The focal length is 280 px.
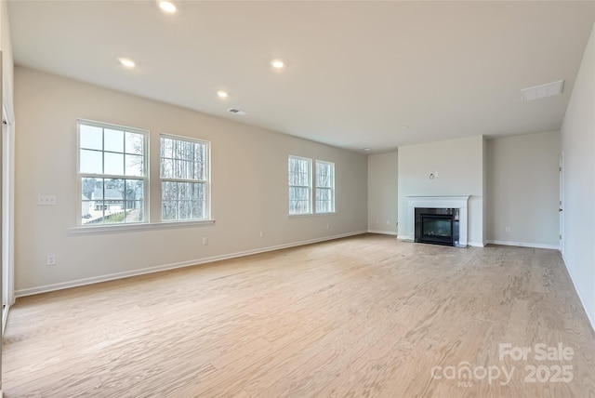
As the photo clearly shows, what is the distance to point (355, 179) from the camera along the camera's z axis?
27.9 ft

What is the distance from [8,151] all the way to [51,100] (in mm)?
811

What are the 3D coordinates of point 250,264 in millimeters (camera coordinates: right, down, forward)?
(-787, 1099, 4684)

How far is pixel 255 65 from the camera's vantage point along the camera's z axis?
10.2 ft

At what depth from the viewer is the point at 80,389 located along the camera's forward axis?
1676 mm

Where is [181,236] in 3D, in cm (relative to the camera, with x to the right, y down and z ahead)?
(-188, 61, 454)

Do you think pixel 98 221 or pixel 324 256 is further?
pixel 324 256

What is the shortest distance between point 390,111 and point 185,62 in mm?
3207

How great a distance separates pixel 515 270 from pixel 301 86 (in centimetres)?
422

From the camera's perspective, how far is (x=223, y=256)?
5090 mm

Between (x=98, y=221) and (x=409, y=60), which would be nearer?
(x=409, y=60)

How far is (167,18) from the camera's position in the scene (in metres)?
2.33

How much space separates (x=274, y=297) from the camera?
317 centimetres

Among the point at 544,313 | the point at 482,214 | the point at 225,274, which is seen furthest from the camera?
the point at 482,214

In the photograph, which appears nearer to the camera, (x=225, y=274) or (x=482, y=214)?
(x=225, y=274)

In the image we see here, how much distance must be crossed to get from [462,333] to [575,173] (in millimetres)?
2792

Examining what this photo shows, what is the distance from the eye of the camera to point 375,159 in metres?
8.95

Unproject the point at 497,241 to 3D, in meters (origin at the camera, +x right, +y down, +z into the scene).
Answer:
(4.80, 1.01, 6.69)

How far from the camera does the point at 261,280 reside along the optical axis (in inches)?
150

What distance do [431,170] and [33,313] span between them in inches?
299

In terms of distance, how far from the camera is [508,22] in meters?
2.36

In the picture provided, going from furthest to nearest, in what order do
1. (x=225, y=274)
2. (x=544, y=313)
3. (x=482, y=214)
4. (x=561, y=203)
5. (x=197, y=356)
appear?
(x=482, y=214), (x=561, y=203), (x=225, y=274), (x=544, y=313), (x=197, y=356)

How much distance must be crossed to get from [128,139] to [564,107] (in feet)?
22.1
